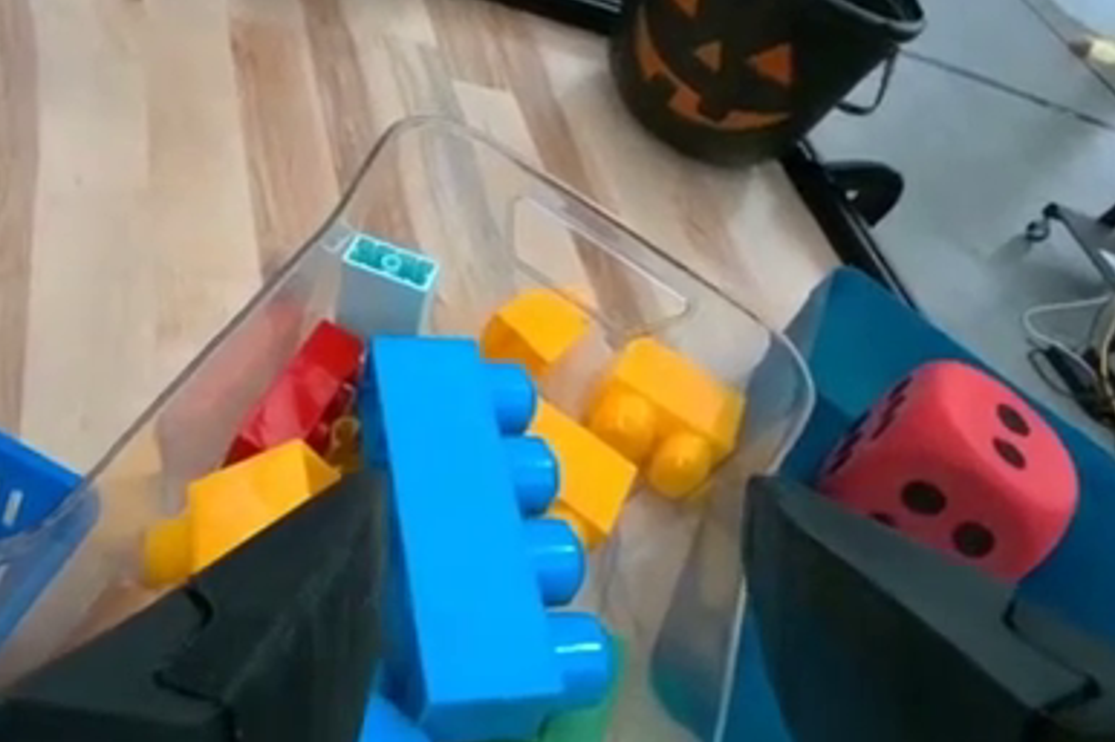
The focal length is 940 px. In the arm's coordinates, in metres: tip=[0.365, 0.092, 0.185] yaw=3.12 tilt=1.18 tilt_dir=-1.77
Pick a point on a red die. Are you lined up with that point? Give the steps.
Red die: pixel (951, 466)
Going straight down, the gripper lands: below the image
Error right in the image ≈ 0.258 m
Error up in the image ≈ 0.178 m
Image right, in the arm's axes = (cos(yaw), sin(yaw)) = (cos(3.12), sin(3.12)) = (-1.000, 0.022)
Image up, in the arm's axes = (-sin(yaw), cos(yaw)) = (-0.022, -1.000)
Move = error right × image right + error up × image up = 0.258 × (-1.000, 0.022) + 0.178 × (-0.022, -1.000) = (-0.262, -0.172) m
Goal = tip + move = (0.365, 0.092) + (-0.262, -0.172) = (0.103, -0.080) m
Distance to move = √((-0.262)² + (-0.172)²) = 0.313 m
Lined up (within 0.02 m)? 0.313 ≥ 0.02, so no
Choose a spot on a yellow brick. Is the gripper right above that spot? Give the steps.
Yellow brick: pixel (541, 321)
Going straight down, the gripper lands: below the image
Error right in the image ≈ 0.089 m
Error up in the image ≈ 0.231 m
Image right, in the arm's axes = (cos(yaw), sin(yaw)) = (cos(3.12), sin(3.12)) = (-1.000, 0.022)
Image up, in the arm's axes = (-sin(yaw), cos(yaw)) = (-0.022, -1.000)
Move = error right × image right + error up × image up = 0.089 × (-1.000, 0.022) + 0.231 × (-0.022, -1.000) = (-0.094, -0.229) m
Goal = tip + move = (0.365, 0.092) + (-0.094, -0.229) = (0.271, -0.137) m
Distance to move = √((-0.094)² + (-0.229)²) = 0.248 m
Lined up (within 0.02 m)? 0.248 ≥ 0.02, so no
